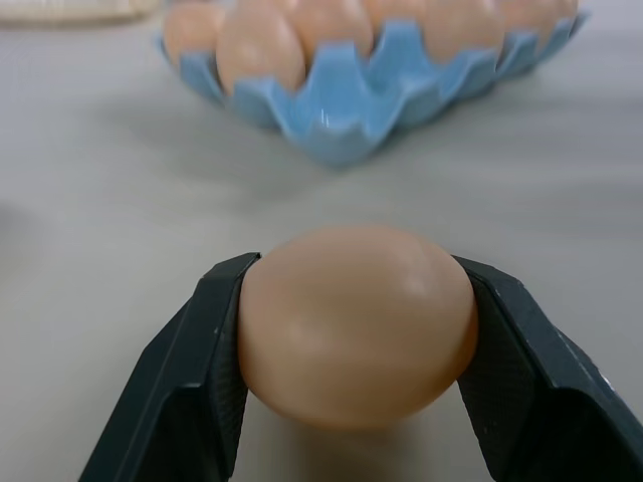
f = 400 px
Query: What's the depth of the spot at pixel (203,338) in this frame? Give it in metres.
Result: About 0.065 metres.
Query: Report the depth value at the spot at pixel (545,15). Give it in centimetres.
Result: About 21.0 centimetres.
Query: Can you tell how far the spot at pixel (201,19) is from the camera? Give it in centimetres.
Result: About 18.5 centimetres.
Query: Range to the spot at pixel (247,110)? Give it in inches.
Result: About 6.8 inches.
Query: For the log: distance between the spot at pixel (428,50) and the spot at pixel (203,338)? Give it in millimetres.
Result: About 195 millimetres.
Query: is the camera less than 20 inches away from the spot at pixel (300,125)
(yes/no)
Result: Yes.
